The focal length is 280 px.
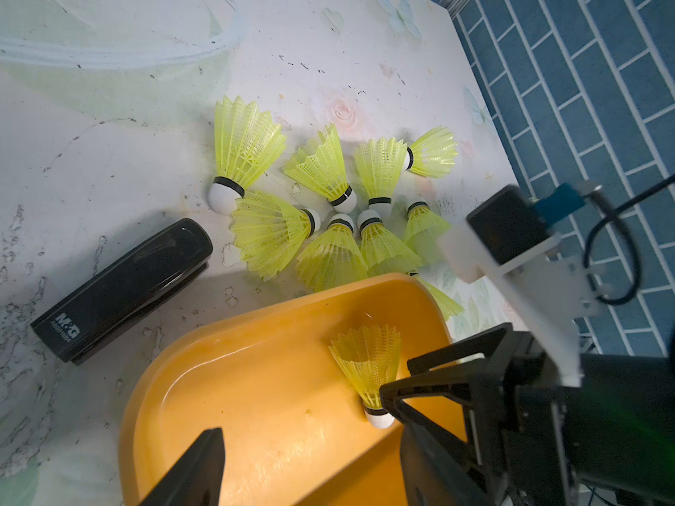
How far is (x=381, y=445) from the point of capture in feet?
0.829

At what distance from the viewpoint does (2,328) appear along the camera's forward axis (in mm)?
143

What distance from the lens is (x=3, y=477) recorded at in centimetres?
12.5

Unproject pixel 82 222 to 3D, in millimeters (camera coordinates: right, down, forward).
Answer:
(-175, -20, 180)

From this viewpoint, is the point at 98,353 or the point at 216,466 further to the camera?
the point at 98,353

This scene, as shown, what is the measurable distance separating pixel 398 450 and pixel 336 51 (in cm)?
45.6

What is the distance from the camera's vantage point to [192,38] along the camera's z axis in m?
0.277

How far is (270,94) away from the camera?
0.313 meters

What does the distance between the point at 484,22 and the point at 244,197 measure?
701 mm

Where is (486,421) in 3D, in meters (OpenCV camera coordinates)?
(0.071, 0.076, 0.138)

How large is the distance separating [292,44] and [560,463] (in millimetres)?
424

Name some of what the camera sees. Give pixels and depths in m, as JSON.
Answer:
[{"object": "black stapler", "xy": [122, 289], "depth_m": 0.152}]

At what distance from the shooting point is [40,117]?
18.4 centimetres

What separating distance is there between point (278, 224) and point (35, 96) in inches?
7.43

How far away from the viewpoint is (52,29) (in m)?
0.207

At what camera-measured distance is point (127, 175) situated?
0.673 feet

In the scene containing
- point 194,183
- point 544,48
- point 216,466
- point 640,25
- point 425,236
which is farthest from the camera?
point 544,48

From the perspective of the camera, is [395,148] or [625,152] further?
[625,152]
